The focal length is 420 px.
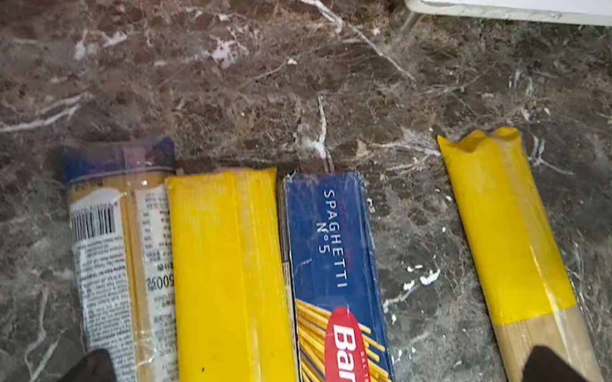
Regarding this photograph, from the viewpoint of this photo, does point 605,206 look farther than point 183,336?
Yes

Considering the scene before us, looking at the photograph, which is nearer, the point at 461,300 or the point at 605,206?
the point at 461,300

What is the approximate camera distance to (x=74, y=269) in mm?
311

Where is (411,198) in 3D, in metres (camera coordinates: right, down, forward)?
(0.097, 0.004, 0.388)

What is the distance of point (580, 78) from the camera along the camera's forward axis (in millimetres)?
476

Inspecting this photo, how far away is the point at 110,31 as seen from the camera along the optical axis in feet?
1.154

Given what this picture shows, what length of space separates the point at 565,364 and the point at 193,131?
12.32 inches

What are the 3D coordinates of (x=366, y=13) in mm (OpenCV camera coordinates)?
(64, -177, 422)

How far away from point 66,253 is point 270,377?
0.542ft

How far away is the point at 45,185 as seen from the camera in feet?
1.041

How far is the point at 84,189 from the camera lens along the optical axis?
0.966ft

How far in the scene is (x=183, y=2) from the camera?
0.374m

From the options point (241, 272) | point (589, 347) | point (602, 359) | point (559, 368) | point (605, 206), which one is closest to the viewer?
point (559, 368)

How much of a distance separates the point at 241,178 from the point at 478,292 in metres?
0.230

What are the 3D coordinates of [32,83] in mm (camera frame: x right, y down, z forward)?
(-216, -81, 329)

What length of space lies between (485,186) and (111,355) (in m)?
0.318

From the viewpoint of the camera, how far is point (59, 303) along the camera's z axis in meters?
0.306

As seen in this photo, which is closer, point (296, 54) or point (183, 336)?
point (183, 336)

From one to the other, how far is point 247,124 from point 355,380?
0.669ft

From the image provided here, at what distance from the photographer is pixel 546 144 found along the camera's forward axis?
441mm

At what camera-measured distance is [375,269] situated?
0.335 meters

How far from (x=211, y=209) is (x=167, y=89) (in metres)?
0.116

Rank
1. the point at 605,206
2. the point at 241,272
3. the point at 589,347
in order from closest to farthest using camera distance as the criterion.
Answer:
the point at 241,272
the point at 589,347
the point at 605,206
